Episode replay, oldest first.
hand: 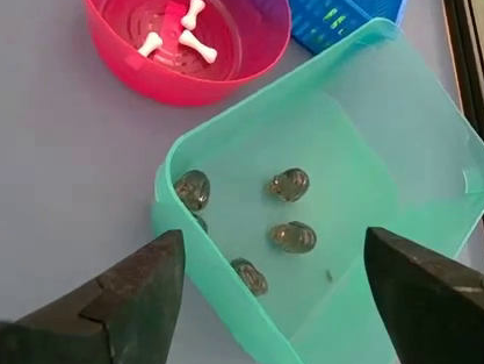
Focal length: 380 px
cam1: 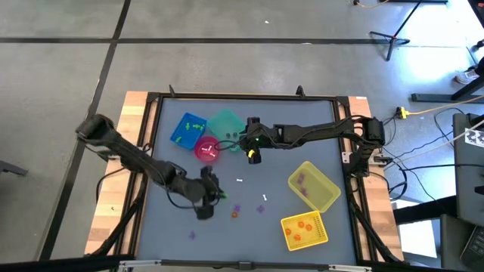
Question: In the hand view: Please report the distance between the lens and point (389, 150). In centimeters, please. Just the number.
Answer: 27.6

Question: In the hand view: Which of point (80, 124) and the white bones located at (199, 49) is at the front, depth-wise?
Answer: point (80, 124)

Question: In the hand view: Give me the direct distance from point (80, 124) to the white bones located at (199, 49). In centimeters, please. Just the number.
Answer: 8.6

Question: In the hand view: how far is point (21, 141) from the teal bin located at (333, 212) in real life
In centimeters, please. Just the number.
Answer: 18.6

